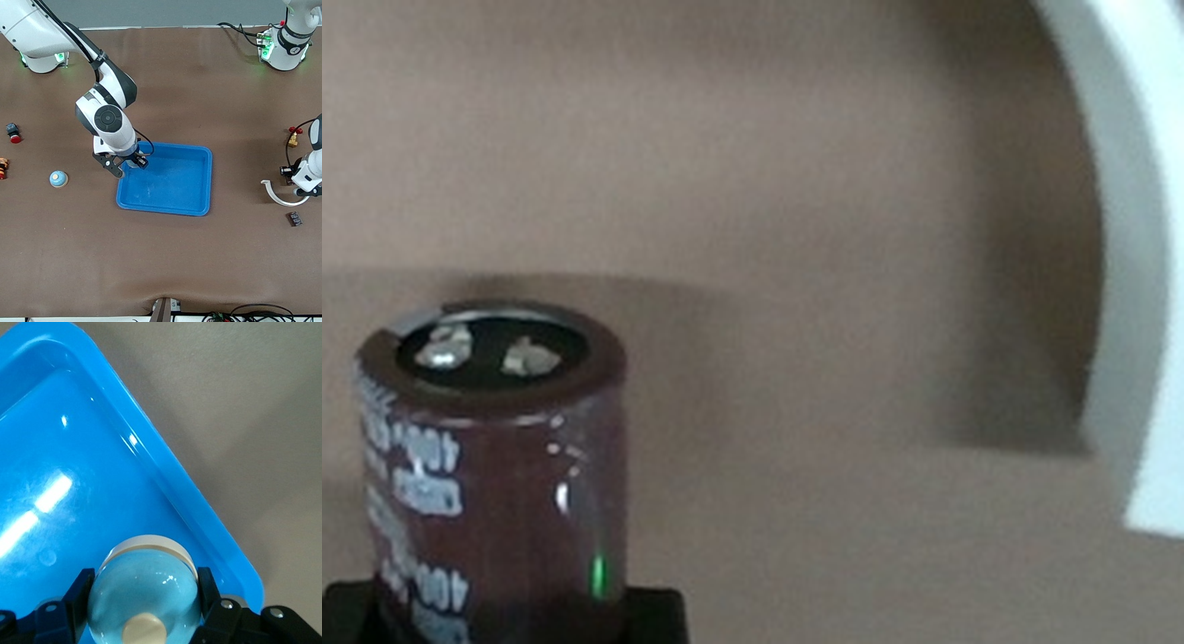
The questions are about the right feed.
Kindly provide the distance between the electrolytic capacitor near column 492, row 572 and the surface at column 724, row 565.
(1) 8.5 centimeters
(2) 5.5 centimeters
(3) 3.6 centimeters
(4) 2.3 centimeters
2
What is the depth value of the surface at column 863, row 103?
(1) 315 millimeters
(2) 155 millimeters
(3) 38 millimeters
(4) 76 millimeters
2
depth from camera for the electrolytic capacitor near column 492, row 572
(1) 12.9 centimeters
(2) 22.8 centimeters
1
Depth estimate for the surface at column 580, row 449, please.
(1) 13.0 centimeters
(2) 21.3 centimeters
1
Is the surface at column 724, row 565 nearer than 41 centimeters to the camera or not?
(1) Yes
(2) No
1
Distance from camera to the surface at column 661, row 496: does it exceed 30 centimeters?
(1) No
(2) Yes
1
